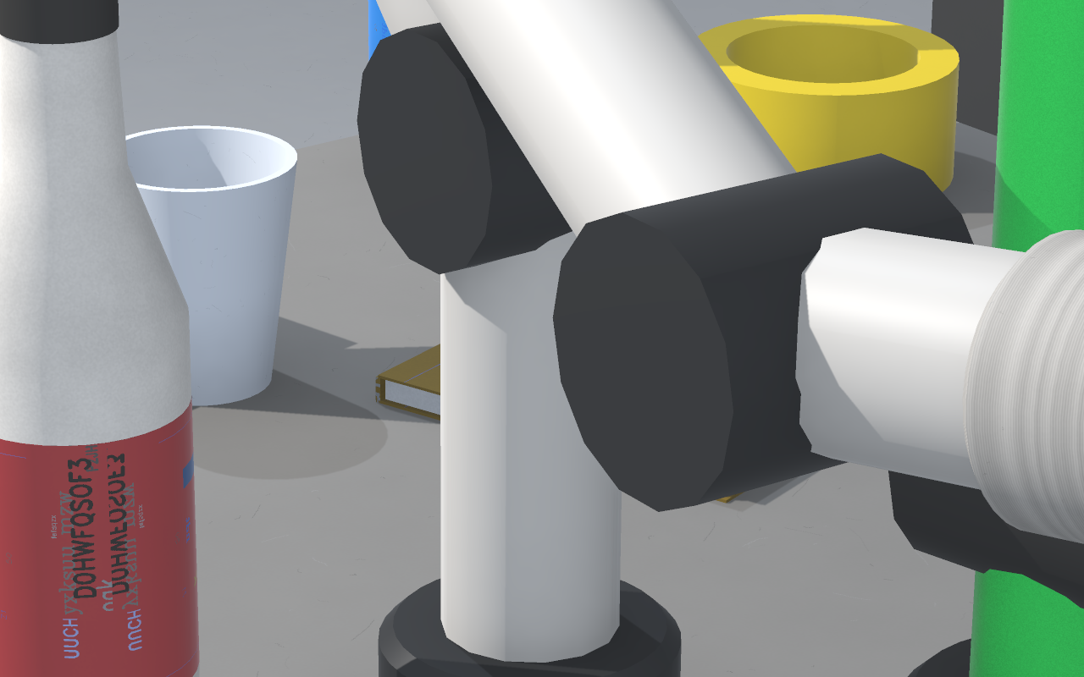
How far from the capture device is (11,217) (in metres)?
0.91

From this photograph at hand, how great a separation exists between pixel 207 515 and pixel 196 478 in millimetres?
29

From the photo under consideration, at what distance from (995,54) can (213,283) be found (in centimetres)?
56.7

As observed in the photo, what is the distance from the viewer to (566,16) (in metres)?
0.83

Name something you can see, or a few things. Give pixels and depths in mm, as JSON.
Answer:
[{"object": "cup", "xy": [221, 244], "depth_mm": 1204}]

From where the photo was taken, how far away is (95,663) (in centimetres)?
93.4

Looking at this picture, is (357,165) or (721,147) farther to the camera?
(357,165)

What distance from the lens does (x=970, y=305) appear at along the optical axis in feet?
2.35

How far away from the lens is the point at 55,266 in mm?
902

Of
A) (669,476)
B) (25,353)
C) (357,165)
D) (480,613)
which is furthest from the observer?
(357,165)

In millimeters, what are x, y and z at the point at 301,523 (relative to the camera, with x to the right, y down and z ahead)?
(-75, 57, 1145)

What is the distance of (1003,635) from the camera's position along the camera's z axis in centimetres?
94.0

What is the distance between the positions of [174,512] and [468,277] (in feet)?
0.32

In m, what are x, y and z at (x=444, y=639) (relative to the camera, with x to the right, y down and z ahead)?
(-0.026, 0.081, 0.993)

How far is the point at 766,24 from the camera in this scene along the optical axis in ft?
4.85

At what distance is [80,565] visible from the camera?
0.92 m

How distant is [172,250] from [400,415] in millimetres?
94

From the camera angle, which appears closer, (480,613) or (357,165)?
(480,613)
